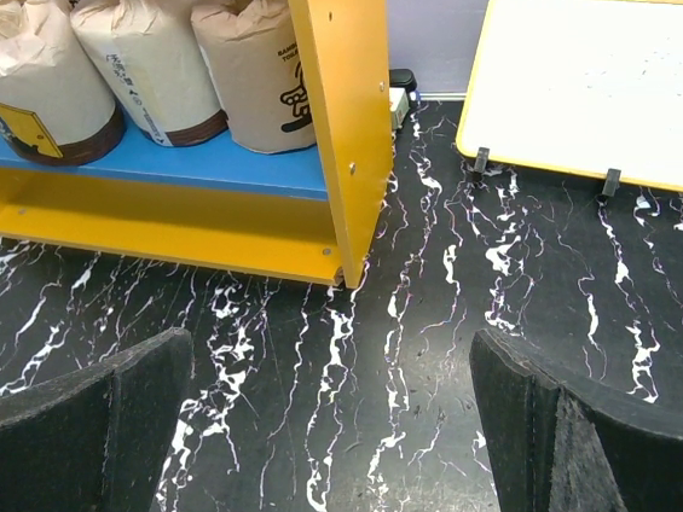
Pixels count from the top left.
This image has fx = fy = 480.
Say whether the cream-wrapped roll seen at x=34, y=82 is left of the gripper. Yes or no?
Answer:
Yes.
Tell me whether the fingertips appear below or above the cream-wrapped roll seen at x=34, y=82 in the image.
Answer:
The fingertips appear below the cream-wrapped roll seen at x=34, y=82 in the image.
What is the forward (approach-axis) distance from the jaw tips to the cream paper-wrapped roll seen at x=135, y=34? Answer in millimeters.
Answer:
Approx. 299 mm.
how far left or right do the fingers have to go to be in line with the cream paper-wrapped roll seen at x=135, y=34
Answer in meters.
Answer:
It comes to 0.156 m to the left.
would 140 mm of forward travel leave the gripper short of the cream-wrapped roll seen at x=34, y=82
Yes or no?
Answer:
Yes.
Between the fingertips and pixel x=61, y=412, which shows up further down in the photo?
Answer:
In the photo, pixel x=61, y=412 appears further down.
